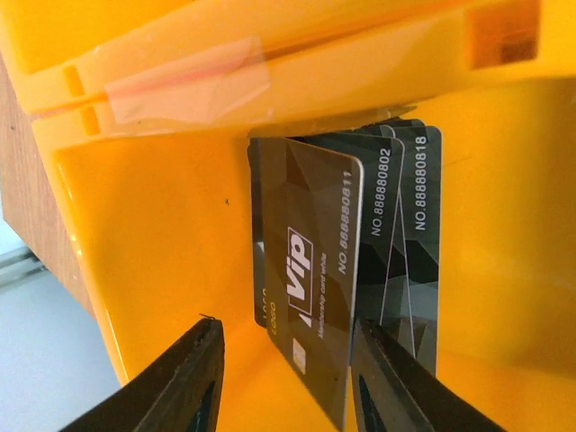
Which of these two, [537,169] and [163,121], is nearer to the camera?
[163,121]

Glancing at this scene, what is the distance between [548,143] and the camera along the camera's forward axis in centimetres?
9.8

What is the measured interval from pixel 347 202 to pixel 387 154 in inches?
0.93

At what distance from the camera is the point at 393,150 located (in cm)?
9.9

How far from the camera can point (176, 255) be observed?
124mm

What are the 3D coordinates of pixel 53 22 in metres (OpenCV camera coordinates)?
(-0.064, -0.053, 0.097)

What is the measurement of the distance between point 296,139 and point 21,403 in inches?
15.04

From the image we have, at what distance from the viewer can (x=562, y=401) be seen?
101 millimetres

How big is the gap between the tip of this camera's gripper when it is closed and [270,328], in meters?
0.042

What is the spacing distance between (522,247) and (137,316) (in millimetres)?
126

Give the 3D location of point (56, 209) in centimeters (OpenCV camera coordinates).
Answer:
(-19.4, -0.3, 29.7)

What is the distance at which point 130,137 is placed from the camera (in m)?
0.082

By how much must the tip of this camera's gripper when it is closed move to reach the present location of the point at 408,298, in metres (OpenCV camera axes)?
(0.038, -0.007, 0.016)

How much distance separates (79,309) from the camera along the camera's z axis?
40.6 centimetres

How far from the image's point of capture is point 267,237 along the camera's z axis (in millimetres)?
125

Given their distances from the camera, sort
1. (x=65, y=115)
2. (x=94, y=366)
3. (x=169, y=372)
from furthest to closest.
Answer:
(x=94, y=366)
(x=65, y=115)
(x=169, y=372)

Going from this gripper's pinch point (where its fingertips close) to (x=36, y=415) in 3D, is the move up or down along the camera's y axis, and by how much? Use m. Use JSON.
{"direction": "down", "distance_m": 0.150}

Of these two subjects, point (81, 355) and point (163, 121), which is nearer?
point (163, 121)

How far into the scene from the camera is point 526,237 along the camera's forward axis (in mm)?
108

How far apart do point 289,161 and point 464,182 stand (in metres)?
0.057

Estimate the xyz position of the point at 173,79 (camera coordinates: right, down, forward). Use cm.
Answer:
(-2.1, -2.5, 6.7)

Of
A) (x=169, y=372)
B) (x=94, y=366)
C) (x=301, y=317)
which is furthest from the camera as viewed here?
(x=94, y=366)

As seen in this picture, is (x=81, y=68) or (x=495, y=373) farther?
(x=495, y=373)

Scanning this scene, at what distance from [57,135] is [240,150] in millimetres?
67

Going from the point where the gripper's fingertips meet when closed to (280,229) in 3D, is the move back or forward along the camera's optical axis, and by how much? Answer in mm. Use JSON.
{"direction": "forward", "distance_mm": 21}

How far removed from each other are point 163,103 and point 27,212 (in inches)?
13.53

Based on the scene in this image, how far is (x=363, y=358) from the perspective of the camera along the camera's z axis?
0.089 m
